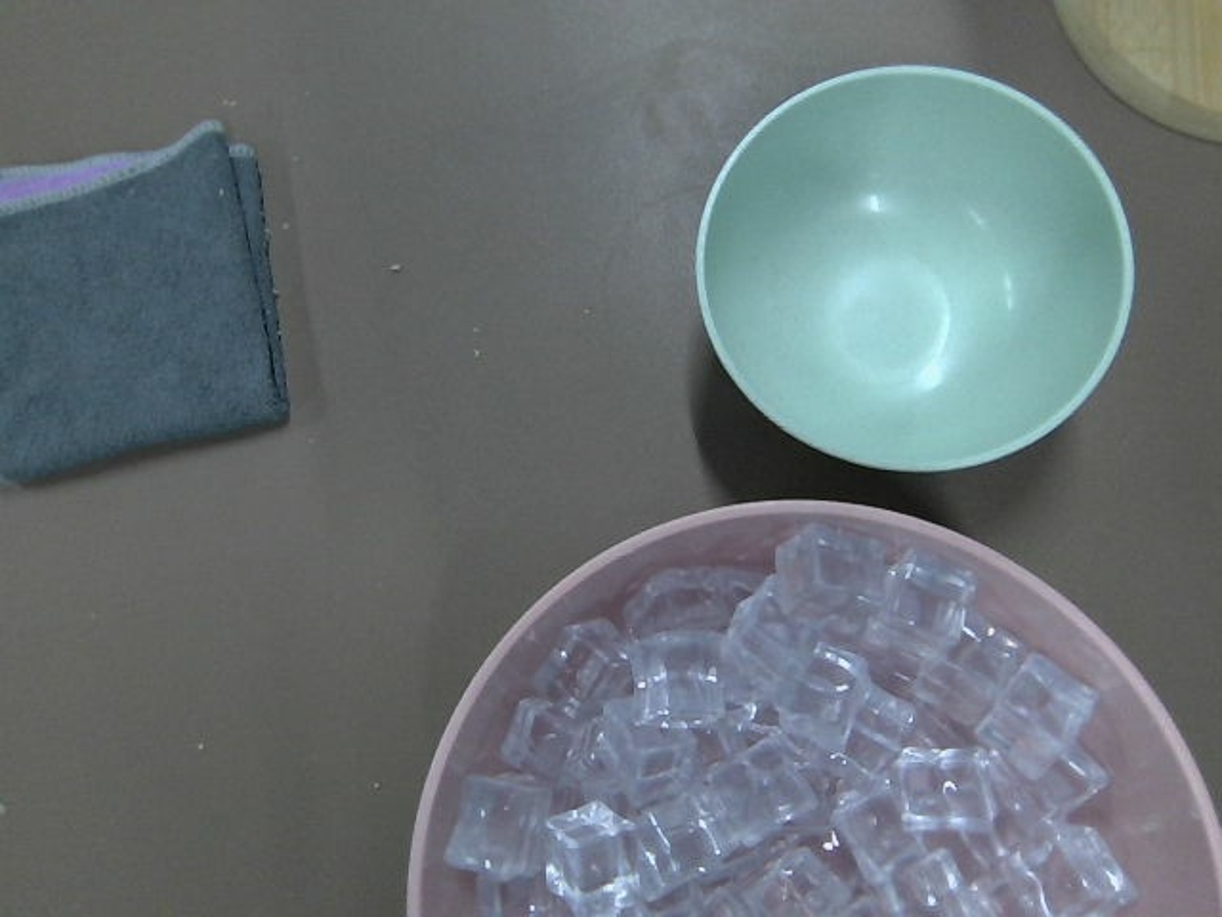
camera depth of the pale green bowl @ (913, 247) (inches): 12.8
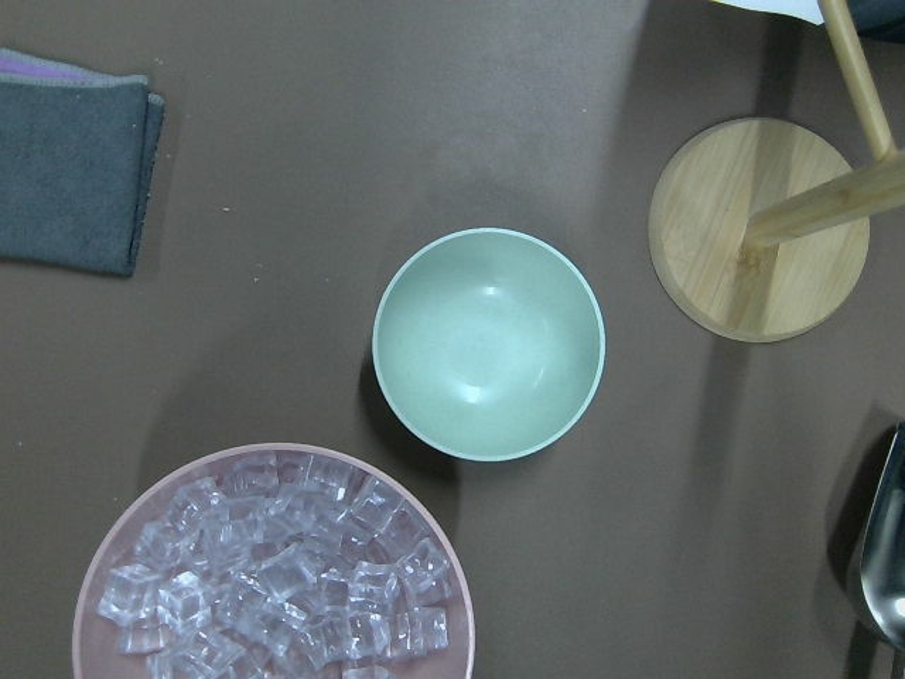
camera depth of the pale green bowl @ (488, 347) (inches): 16.7
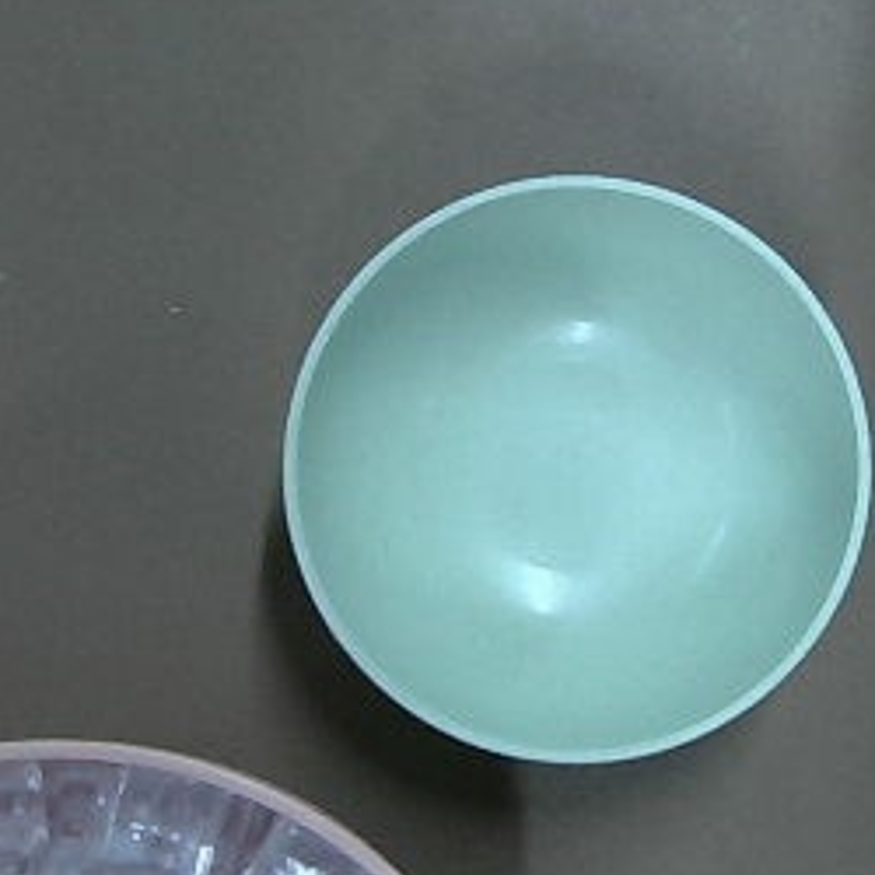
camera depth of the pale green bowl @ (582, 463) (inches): 16.4
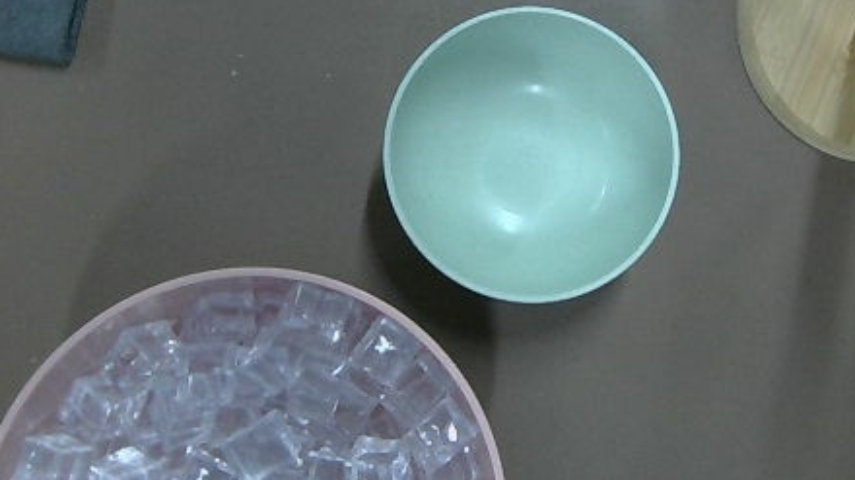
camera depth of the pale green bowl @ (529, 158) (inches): 17.8
